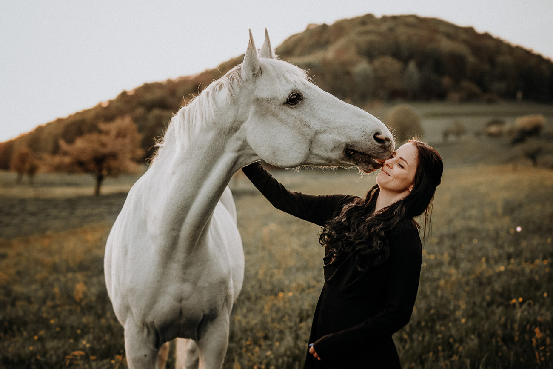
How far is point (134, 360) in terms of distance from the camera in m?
1.91

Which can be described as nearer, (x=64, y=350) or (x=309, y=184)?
(x=64, y=350)

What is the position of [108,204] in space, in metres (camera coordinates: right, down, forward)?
(-9.14, 1.09, 16.69)

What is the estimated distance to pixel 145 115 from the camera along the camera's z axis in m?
25.7

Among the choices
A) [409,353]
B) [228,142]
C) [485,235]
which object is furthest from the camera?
[485,235]

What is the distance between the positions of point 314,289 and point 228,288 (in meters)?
2.98

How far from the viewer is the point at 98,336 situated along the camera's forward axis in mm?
3627

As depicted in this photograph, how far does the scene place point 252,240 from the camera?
7910mm

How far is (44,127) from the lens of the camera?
929 inches

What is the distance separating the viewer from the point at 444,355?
121 inches

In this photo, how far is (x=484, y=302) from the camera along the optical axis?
4.02 metres

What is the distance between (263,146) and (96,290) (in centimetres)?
488

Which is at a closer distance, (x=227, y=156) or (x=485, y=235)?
(x=227, y=156)

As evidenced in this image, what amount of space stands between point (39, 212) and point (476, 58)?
49.9m

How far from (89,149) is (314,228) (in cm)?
1722

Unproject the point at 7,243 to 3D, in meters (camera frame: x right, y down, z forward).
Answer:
(-8.62, 1.88, 9.83)

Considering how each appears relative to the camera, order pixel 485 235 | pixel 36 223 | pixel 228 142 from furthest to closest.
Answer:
pixel 36 223
pixel 485 235
pixel 228 142

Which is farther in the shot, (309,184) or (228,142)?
(309,184)

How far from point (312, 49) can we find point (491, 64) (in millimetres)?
23174

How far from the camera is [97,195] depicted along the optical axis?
19.0 m

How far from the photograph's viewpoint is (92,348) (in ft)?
11.1

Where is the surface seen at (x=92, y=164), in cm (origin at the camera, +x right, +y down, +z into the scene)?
(-1196, -133, 1995)

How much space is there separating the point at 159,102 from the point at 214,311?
27.5 metres
